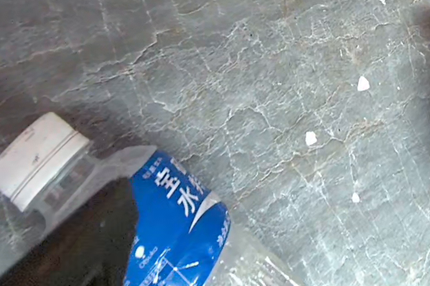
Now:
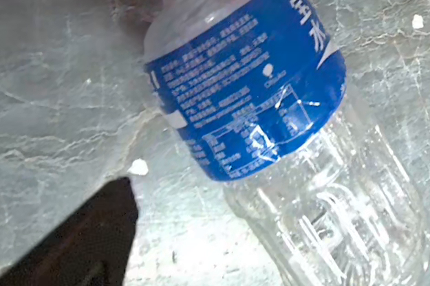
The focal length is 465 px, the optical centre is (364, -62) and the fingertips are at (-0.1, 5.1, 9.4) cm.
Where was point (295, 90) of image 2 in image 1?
[169, 260]
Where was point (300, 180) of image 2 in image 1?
out of view
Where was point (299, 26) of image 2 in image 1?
[166, 199]
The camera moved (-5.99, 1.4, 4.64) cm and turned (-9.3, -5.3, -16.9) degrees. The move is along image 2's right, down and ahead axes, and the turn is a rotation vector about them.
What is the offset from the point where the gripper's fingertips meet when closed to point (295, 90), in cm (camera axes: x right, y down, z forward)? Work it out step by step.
Match in image 1: (169, 260)
Lens distortion: small
Without the rotation = (169, 260) rotated by (9.3, 5.3, 16.9) degrees = (166, 96)
Shift in x = 166 - 295 = -129 px
Pixels from centre = 166 - 364 = -198 px
Depth = (focal length * move right - pixels from centre * move ahead) / shift = (465 * (-5.99) - (-198) * 4.64) / (-129) = (-2785.35 - (-918.72)) / (-129) = -1866.63 / (-129) = 14.5 cm
Right of the camera ~ -2.1 cm
Down from the camera ~ 4.4 cm
Offset = (right, down, depth) - fingertips = (-2.1, 4.4, 14.5) - (-0.1, 5.1, 9.4) = (-2.0, -0.7, 5.1) cm
Between the fingers? no
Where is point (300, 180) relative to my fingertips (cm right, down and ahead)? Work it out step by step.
Match in image 1: out of view, so can't triangulate
Depth by eye ~ 15.7 cm
Right of the camera ~ -2.2 cm
Down from the camera ~ 7.7 cm
Offset = (right, down, depth) - fingertips = (-2.2, 7.7, 15.7) - (-0.1, 5.1, 9.4) = (-2.1, 2.6, 6.3) cm
Between the fingers? no
